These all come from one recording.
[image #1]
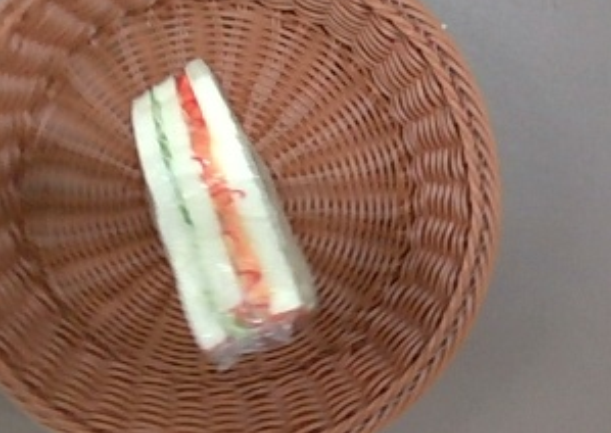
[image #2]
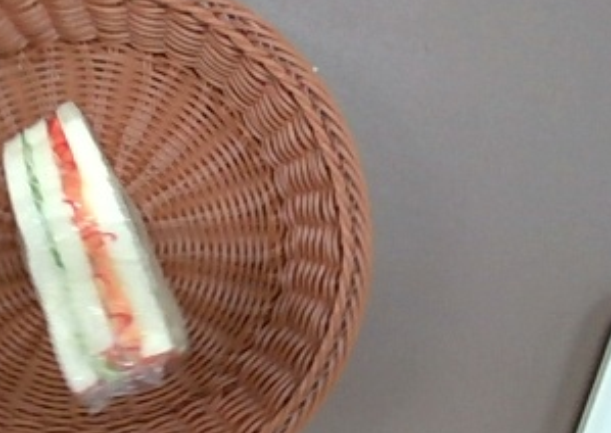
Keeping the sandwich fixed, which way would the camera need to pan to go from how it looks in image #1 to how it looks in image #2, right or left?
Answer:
right
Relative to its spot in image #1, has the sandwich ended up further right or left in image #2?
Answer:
left
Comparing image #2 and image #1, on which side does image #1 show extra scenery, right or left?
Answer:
left
